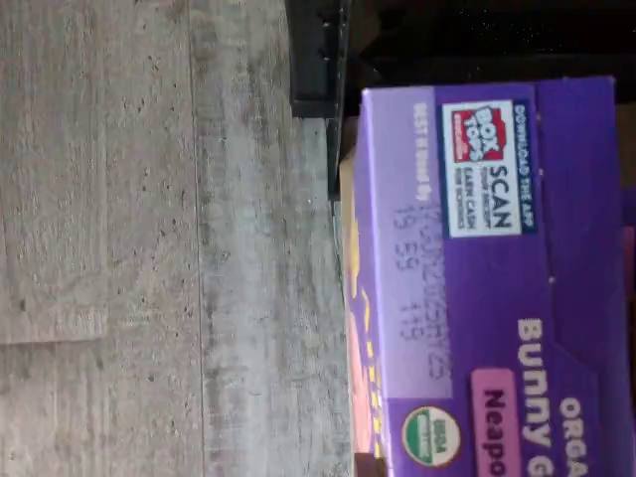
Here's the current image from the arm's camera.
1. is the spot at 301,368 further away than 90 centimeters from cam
no
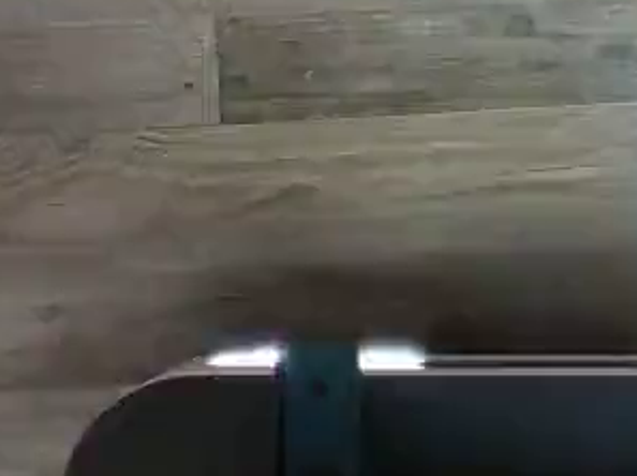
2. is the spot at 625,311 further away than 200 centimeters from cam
no
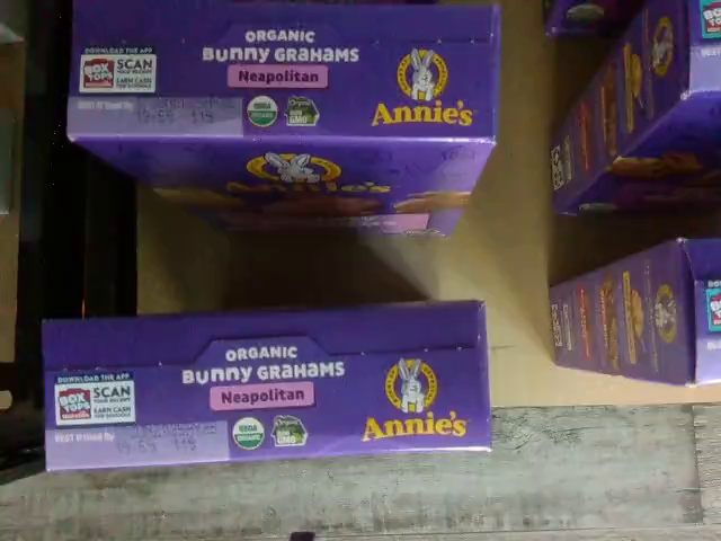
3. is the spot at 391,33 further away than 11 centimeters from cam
yes
